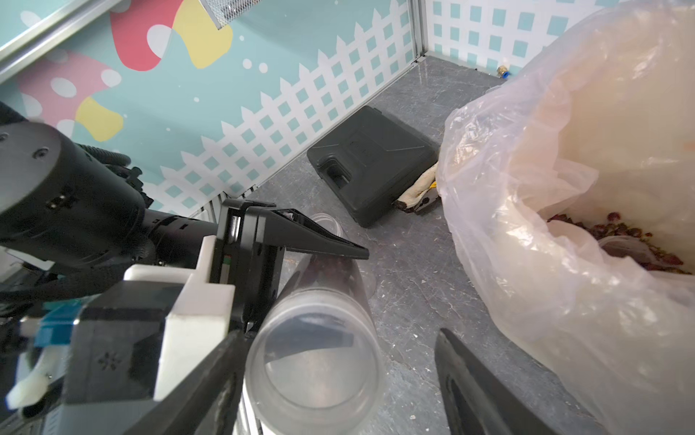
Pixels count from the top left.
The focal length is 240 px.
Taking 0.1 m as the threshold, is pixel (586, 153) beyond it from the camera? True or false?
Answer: True.
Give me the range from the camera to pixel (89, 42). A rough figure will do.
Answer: 0.43 m.
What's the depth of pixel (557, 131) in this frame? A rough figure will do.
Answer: 0.15 m.
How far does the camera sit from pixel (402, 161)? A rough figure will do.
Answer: 0.45 m.
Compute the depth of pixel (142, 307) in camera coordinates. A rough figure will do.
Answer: 0.08 m.
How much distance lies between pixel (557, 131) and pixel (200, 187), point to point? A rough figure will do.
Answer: 0.75 m.
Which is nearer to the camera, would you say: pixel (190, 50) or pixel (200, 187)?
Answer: Pixel (190, 50).
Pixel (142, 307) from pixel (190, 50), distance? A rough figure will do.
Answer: 0.60 m.
